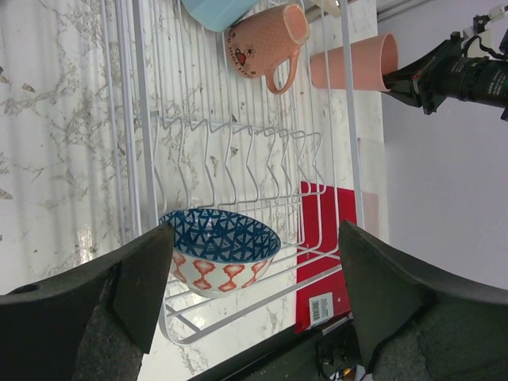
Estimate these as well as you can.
Going sideways from the left border of the picture to the terracotta mug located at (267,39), would the path cross the tall pink cup located at (375,55)'s horizontal position?
=> no
Cutting a strip off one side of this photo to lose the tall pink cup located at (375,55) but keep the light blue cup located at (216,15), which side should I cut, left or right?
=> right
If the left side of the image is trimmed away right up to the gripper, is the light blue cup located at (216,15) removed?
=> yes
